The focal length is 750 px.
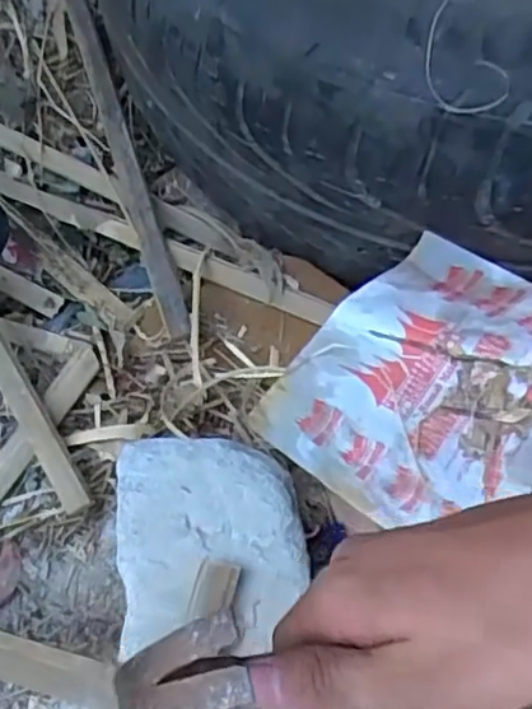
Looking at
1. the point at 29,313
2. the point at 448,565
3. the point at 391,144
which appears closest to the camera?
the point at 448,565

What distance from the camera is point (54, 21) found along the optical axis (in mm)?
634

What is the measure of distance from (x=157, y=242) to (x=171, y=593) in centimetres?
25.0

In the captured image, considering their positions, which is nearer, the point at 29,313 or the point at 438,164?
the point at 438,164

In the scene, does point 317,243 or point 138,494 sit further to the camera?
point 317,243

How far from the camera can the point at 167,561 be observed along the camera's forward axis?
15.64 inches

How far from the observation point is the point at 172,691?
230 mm

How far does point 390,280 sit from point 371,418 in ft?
0.282

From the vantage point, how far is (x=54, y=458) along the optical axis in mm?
469

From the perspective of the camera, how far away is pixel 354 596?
25.8 cm

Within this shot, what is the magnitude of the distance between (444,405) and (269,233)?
0.541 feet

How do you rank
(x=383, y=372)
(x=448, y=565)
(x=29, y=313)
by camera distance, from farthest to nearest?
1. (x=29, y=313)
2. (x=383, y=372)
3. (x=448, y=565)

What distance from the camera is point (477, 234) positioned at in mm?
437

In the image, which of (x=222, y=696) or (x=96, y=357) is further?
(x=96, y=357)

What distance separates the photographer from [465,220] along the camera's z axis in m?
0.429

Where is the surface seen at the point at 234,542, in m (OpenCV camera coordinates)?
(-0.017, 0.102, 0.401)

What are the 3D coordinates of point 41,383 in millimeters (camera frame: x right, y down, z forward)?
(-160, 21, 523)

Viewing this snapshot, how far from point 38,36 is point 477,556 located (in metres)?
0.576

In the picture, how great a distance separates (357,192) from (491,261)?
8.9 cm

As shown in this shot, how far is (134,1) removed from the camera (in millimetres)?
452

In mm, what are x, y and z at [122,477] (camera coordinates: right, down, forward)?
(-82, 71, 421)

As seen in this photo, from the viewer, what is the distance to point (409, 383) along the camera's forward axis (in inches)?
19.56

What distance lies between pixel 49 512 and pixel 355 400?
0.211 m
